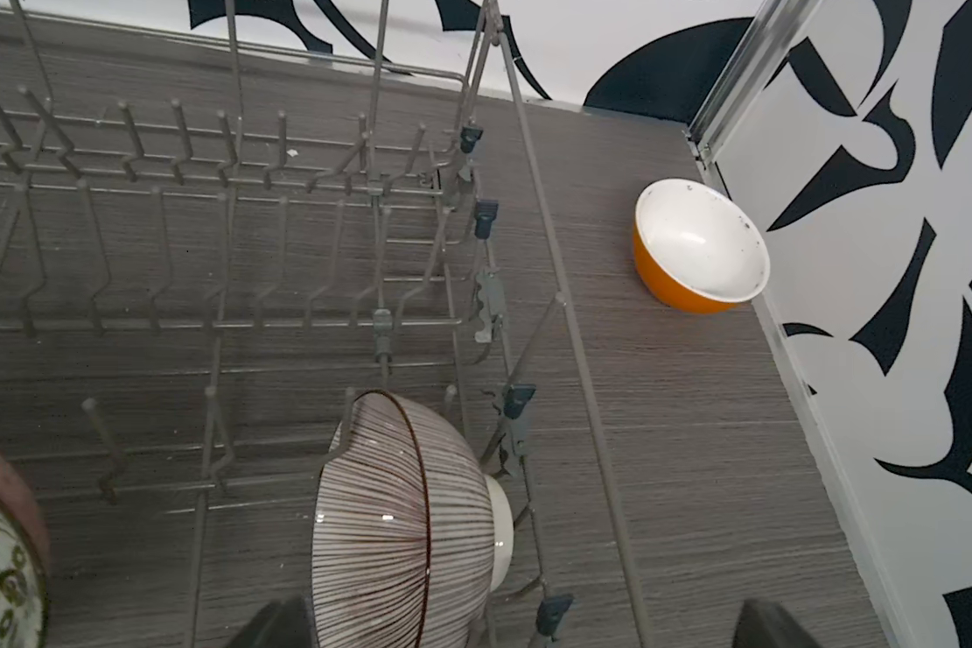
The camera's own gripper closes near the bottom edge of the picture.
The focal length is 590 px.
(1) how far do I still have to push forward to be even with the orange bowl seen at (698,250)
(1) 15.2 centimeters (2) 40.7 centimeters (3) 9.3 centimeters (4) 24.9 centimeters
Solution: (2) 40.7 centimeters
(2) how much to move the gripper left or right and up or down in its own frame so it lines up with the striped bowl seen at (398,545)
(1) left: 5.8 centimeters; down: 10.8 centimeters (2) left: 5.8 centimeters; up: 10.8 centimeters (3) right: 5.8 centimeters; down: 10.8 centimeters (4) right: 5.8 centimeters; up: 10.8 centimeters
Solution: (1) left: 5.8 centimeters; down: 10.8 centimeters
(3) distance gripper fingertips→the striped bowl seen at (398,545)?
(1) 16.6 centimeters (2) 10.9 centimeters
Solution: (1) 16.6 centimeters
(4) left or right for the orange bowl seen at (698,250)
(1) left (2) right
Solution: (2) right
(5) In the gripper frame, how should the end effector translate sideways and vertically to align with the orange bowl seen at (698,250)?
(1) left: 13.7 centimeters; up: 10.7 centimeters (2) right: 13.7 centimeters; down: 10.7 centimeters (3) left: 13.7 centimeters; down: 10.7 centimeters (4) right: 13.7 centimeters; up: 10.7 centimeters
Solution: (2) right: 13.7 centimeters; down: 10.7 centimeters
